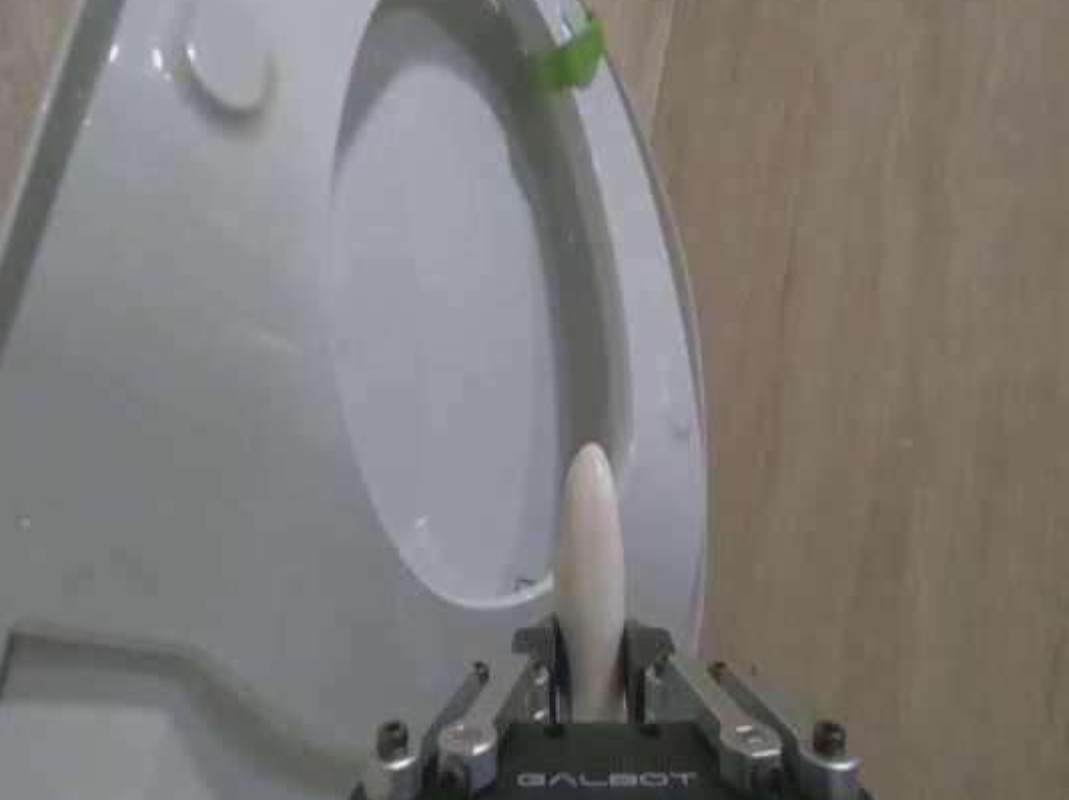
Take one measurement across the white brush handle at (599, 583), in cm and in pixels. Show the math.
True size: about 2.0 cm
Endpoints: (556, 583), (624, 583)
Apparent size = 624 - 556 = 68 px
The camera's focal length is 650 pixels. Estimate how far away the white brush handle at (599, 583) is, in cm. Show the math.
Depth = focal length * true size / apparent size = 650 * 2.0 / 68 = 19.1 cm
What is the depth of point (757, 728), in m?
0.13
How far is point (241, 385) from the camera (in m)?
0.23
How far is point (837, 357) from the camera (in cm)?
73.2
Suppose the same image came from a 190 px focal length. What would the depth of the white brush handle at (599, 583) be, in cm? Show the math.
Depth = focal length * true size / apparent size = 190 * 2.0 / 68 = 5.6 cm
